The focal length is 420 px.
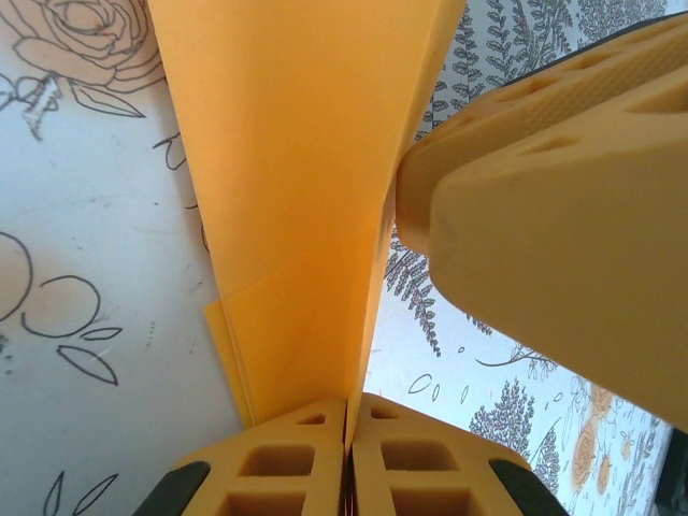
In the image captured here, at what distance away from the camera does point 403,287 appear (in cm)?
11.0

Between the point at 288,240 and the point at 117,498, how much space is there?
0.166 ft

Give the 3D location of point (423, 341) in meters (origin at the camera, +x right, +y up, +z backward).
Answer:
(0.023, -0.023, -0.117)

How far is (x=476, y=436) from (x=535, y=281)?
0.119 ft

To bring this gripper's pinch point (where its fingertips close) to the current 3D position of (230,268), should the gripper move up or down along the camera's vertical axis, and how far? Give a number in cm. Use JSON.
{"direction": "up", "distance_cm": 3.3}

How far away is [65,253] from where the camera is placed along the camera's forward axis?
61 mm

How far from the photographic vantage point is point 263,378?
0.081 m

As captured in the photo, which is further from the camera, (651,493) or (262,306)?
(651,493)

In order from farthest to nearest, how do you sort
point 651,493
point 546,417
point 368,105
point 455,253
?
point 651,493 > point 546,417 > point 368,105 > point 455,253

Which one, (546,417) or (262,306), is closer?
(262,306)

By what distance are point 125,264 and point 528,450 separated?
6.44 inches

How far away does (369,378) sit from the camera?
0.103m

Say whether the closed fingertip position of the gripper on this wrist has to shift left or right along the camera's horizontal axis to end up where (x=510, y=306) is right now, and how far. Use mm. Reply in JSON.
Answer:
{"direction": "right", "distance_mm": 18}

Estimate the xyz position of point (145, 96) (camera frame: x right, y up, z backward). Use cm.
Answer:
(-3.1, 2.6, -6.7)

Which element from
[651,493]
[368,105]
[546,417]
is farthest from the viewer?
[651,493]

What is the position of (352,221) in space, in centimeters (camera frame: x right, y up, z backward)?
(0.2, 0.7, -8.0)

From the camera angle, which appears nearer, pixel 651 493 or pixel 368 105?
pixel 368 105

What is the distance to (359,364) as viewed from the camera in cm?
8.5

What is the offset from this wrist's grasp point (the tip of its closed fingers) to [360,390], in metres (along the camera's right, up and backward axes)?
(0.002, 0.008, 0.009)

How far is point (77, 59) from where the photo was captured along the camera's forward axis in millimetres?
61

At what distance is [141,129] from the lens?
67 mm

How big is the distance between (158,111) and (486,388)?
12.6 cm

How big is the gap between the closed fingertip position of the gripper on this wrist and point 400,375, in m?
0.023

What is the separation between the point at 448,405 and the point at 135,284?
0.097m

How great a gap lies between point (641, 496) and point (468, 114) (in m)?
0.328

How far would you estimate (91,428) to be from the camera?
6.4cm

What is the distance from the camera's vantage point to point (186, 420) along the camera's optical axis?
2.92 inches
